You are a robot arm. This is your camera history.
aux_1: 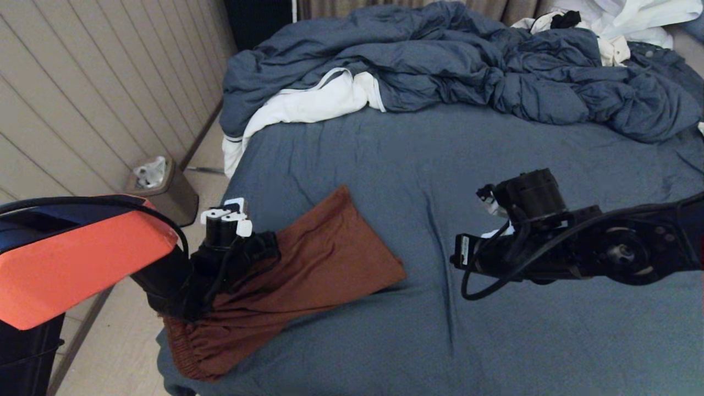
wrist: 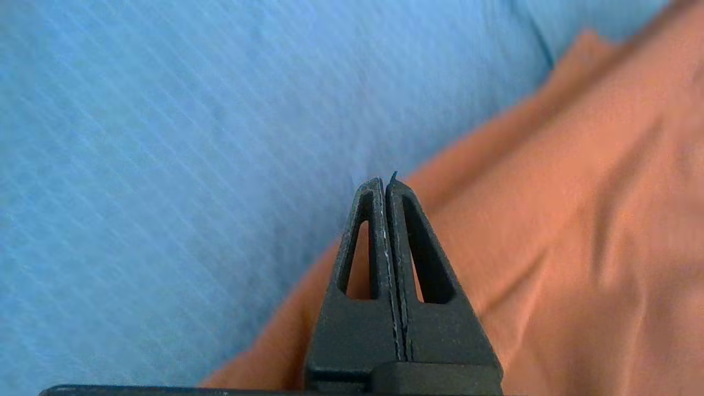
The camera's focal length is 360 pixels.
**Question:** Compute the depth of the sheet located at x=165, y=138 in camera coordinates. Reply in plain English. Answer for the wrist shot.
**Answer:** 0.136 m.

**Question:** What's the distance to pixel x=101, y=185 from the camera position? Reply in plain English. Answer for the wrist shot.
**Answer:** 0.129 m, roughly.

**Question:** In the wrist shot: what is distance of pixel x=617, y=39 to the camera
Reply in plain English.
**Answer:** It's roughly 0.211 m from the lens.

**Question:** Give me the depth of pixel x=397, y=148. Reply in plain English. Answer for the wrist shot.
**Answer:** I'd say 0.163 m.

